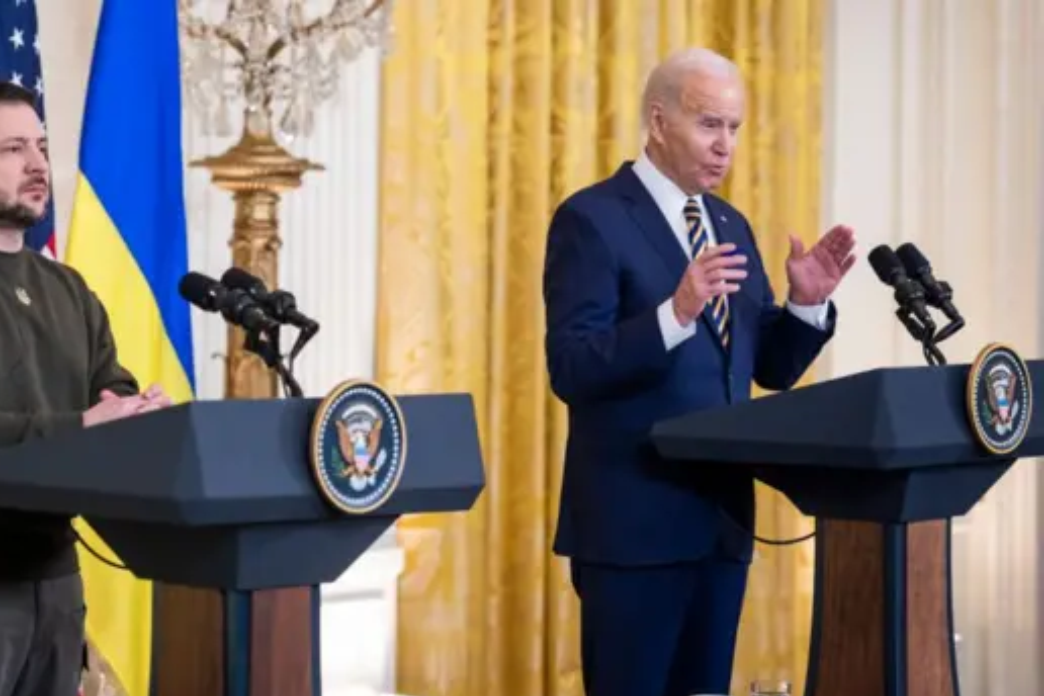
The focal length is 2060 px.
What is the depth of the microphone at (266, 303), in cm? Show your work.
Opposite edges: (219, 280), (318, 329)
Actual size across the line of sight ~ 15.9 cm
Apparent size = sqrt((318 - 219)**2 + (329 - 280)**2) = 110 px
Distance from the camera = focal length * actual size / apparent size = 2060 * 15.9 / 110 = 297.8 cm
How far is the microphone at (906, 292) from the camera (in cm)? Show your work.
Opposite edges: (880, 245), (930, 338)
Actual size across the line of sight ~ 18.9 cm
Apparent size = sqrt((930 - 880)**2 + (338 - 245)**2) = 106 px
Distance from the camera = focal length * actual size / apparent size = 2060 * 18.9 / 106 = 367.3 cm
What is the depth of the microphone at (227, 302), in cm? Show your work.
Opposite edges: (180, 279), (276, 323)
Actual size across the line of sight ~ 15.2 cm
Apparent size = sqrt((276 - 180)**2 + (323 - 279)**2) = 106 px
Distance from the camera = focal length * actual size / apparent size = 2060 * 15.2 / 106 = 295.4 cm
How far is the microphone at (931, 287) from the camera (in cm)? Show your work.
Opposite edges: (903, 243), (961, 327)
Actual size across the line of sight ~ 18.5 cm
Apparent size = sqrt((961 - 903)**2 + (327 - 243)**2) = 102 px
Distance from the camera = focal length * actual size / apparent size = 2060 * 18.5 / 102 = 373.6 cm
